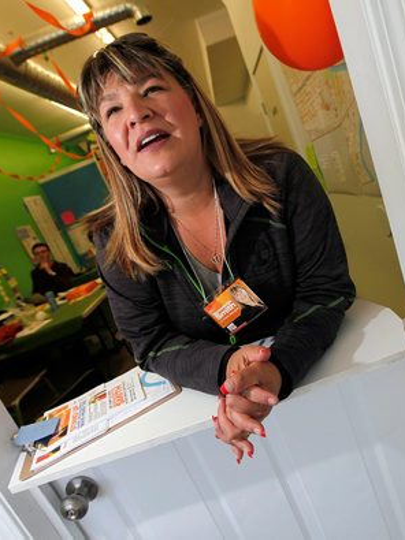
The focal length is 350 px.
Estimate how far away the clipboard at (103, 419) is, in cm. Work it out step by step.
Edge pixels: (19, 472), (174, 385)
Real size ≈ 36.3 cm
Size in pixels = √((174 − 19)² + (472 − 385)²) = 178 px
Distance = focal length × real size / size in pixels = 350 × 36.3 / 178 = 71.4 cm
